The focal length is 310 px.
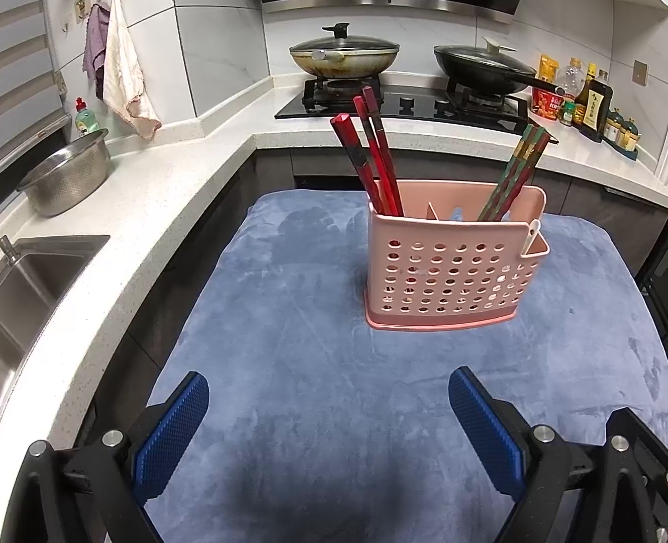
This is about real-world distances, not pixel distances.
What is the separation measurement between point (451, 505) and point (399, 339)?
183 millimetres

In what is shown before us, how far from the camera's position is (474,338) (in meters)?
0.32

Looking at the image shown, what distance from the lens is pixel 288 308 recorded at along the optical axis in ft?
1.18

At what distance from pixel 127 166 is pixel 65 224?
231 millimetres

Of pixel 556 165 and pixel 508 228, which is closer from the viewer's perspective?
pixel 508 228

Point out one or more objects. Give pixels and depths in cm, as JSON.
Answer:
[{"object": "blue cloth", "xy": [325, 358], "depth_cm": 31.1}, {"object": "red chopsticks", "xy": [385, 154], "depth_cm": 25.1}, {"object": "pink holder", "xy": [456, 268], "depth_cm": 26.2}, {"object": "green-patterned chopsticks", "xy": [514, 182], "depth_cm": 24.3}]

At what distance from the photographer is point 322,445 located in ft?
0.81

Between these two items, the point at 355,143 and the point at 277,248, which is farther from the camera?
the point at 277,248

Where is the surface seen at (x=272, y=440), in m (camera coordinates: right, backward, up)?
(-0.057, -0.252, -0.156)

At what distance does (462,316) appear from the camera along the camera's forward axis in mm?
315

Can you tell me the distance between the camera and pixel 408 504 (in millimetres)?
203

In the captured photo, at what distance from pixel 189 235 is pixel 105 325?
0.21 m

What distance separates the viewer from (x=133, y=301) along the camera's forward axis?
0.33 meters

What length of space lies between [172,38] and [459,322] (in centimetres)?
79.2

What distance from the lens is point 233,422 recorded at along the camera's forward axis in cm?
26.4

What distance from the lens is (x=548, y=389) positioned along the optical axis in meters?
0.26

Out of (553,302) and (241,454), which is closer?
(241,454)

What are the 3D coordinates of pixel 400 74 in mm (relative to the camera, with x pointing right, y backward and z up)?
(253, -969, 736)
